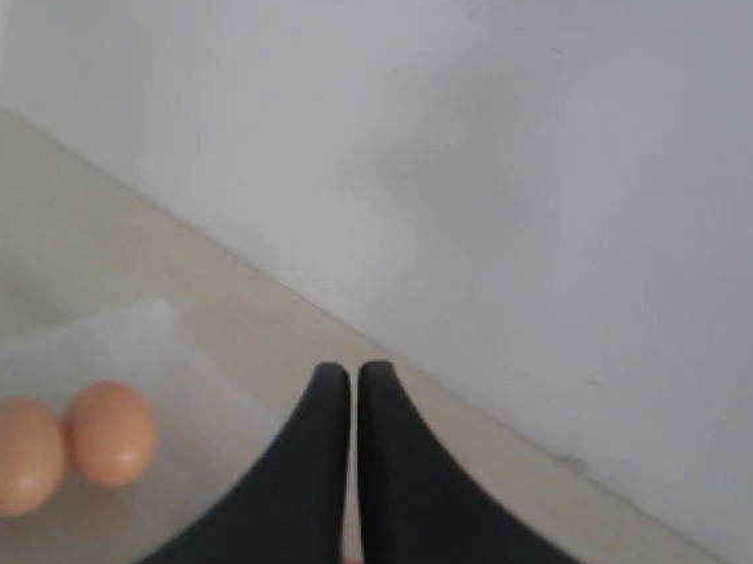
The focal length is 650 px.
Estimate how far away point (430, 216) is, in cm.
50.0
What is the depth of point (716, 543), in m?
0.43
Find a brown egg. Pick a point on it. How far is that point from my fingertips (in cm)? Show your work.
Where the fingertips would meet: at (359, 405), depth ≈ 12.0 cm
Brown egg: at (15, 458), depth ≈ 29.3 cm
Ahead = object depth - fingertip depth = 29.3 - 12.0 = 17.3 cm
Right of the fingertips ≈ -15.3 cm
Down from the fingertips ≈ 6.8 cm
Total distance = √(ahead² + right² + down²) = √(17.3² + (-15.3)² + 6.8²) = 24.1 cm
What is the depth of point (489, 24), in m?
0.45
